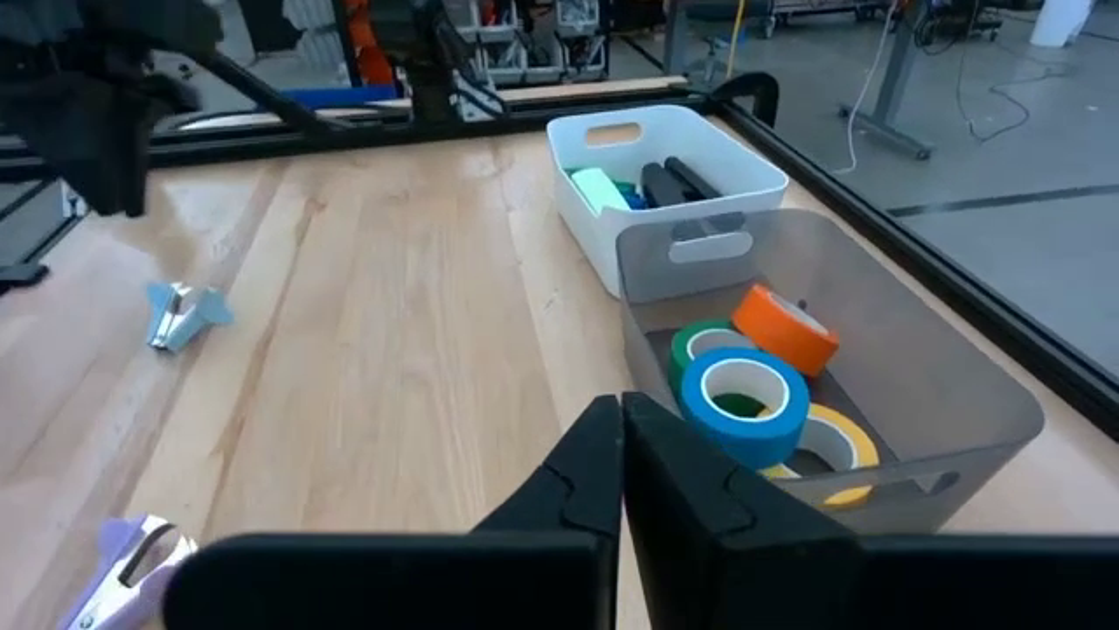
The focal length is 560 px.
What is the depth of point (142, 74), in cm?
35.5
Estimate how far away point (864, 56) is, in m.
4.358
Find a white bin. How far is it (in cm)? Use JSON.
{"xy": [677, 133], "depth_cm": 53.9}
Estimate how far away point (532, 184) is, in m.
0.597
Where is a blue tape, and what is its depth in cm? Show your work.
Location: (731, 370)
Endpoints: (697, 357), (797, 442)
Span in the image = sqrt((797 - 697)^2 + (442 - 357)^2) = 131 px
Real span ≈ 6.3 cm
Depth = focal length * real span / span in the image = 560 * 6.3 / 131 = 26.9 cm
